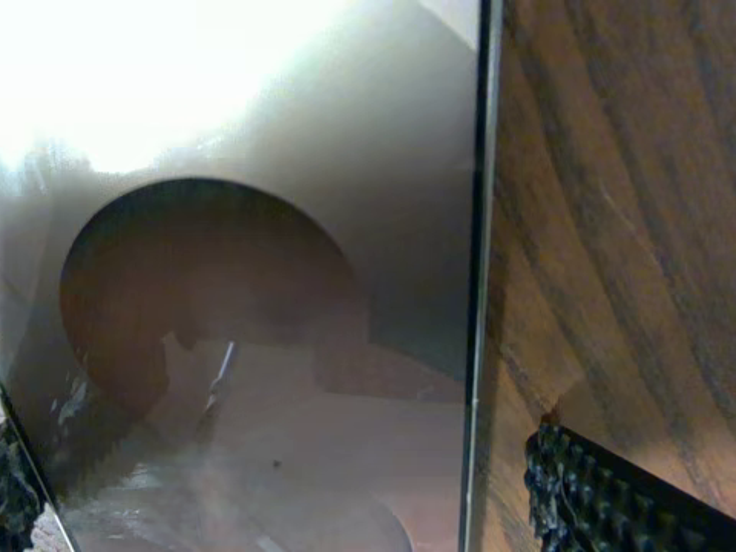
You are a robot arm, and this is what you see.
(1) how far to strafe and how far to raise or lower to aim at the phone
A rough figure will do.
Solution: left: 1 cm, up: 5 cm
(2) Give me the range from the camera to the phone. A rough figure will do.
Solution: 7 cm
